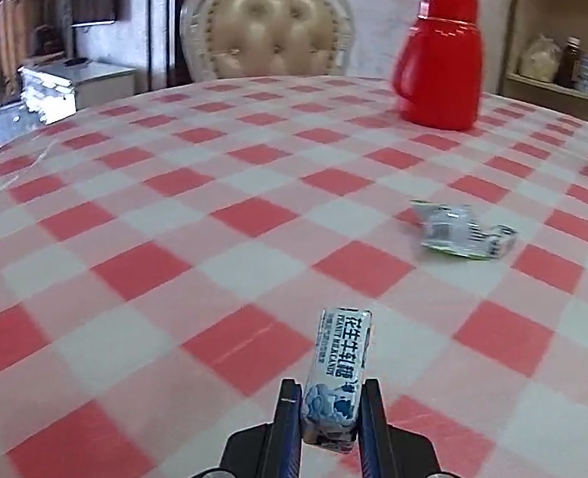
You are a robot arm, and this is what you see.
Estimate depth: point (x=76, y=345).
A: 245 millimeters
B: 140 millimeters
A
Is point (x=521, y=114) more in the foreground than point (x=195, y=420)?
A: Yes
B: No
B
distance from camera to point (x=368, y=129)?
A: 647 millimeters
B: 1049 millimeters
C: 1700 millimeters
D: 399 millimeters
A
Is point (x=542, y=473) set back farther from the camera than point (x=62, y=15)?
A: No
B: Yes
A
